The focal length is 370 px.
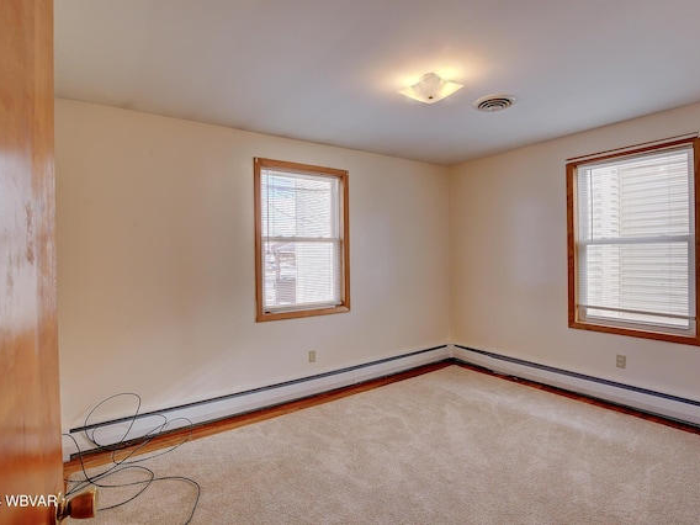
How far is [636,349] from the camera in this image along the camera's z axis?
3.12m

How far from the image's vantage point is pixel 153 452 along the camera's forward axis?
254 centimetres

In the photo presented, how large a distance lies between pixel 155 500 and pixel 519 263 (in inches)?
148

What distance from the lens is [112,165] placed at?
8.86 feet

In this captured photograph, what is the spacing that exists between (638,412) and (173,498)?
3.52m

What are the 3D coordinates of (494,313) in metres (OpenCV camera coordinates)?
(1.68, 0.59, 4.26)

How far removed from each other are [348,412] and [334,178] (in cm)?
228

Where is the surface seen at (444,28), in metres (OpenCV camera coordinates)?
(0.47, -1.17, 1.83)

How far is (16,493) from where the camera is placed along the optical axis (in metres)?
0.54

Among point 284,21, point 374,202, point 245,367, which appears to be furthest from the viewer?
point 374,202

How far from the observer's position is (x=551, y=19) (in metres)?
1.77

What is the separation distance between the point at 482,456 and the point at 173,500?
1888mm

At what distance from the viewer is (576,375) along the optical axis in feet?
11.4

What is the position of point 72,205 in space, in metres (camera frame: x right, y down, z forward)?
(-1.93, -0.40, 2.55)

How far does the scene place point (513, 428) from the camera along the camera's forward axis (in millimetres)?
2798

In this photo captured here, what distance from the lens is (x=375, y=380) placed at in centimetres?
400

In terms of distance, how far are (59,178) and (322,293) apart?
7.59 ft

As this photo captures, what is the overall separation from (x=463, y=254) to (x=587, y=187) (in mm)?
1524

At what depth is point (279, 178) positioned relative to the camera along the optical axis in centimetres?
349

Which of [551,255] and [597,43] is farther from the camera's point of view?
[551,255]

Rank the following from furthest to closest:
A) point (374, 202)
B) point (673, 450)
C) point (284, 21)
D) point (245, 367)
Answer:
1. point (374, 202)
2. point (245, 367)
3. point (673, 450)
4. point (284, 21)

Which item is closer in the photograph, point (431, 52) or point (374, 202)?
point (431, 52)

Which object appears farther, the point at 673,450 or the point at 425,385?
the point at 425,385
